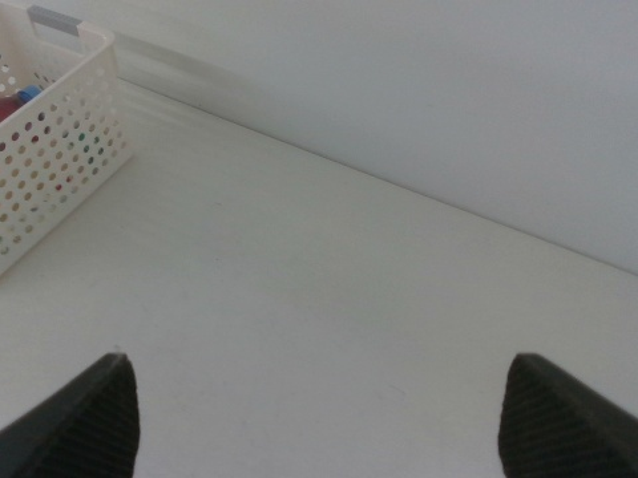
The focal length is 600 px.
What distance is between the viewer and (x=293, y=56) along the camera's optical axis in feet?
1.96

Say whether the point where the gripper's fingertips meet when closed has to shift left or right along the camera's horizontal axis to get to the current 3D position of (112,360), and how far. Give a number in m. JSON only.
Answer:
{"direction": "left", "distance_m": 0.038}

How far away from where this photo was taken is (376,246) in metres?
0.59

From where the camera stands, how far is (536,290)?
551 millimetres

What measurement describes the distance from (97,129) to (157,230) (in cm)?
12.1

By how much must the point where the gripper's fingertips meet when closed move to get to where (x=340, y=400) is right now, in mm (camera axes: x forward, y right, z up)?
(362, 18, -96)

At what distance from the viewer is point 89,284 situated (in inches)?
21.97

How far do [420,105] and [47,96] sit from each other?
0.34 m

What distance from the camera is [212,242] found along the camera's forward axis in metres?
0.59

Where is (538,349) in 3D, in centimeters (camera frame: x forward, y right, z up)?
(51.1, 18.1, -9.2)

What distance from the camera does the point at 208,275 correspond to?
56.5 centimetres

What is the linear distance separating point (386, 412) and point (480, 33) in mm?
307

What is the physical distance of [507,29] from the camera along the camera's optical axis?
0.47 meters

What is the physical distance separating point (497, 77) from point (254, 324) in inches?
11.47

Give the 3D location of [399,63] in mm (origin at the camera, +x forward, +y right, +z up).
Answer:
(542, 71, 157)

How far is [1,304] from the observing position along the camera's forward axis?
0.54 m

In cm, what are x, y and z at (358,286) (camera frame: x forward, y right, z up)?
(55.5, 3.6, -4.3)

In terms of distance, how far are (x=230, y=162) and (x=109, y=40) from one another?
177mm

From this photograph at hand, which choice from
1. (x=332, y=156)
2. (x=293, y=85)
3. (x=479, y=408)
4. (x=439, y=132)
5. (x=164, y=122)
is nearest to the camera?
(x=479, y=408)

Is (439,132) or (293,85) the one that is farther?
(293,85)

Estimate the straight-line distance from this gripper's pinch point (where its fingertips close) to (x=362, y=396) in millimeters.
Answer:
378

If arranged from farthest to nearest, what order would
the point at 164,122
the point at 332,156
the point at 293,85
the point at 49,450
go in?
the point at 164,122
the point at 332,156
the point at 293,85
the point at 49,450

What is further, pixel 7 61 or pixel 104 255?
pixel 7 61

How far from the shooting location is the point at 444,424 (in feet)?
1.54

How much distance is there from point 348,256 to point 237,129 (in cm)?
23.3

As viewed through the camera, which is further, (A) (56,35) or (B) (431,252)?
(A) (56,35)

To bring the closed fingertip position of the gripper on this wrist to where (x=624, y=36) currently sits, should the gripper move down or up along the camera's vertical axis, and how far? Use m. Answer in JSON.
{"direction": "up", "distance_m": 0.174}
